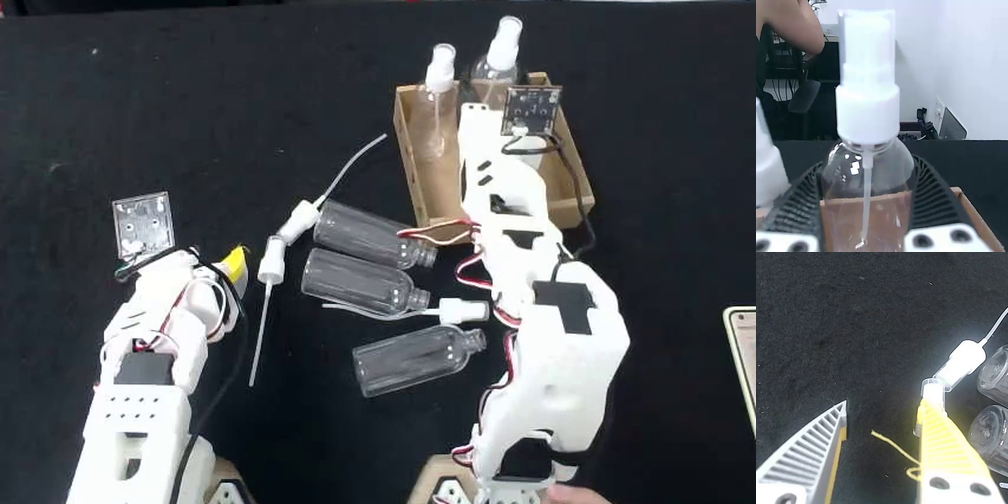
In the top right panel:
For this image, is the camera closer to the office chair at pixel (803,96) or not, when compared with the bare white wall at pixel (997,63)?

Yes

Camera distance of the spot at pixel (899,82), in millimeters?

1698 mm

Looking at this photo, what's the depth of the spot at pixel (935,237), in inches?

3.0 in

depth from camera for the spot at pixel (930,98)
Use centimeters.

169.4 cm

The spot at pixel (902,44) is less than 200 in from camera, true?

Yes

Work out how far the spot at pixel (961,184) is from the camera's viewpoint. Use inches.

10.3 in

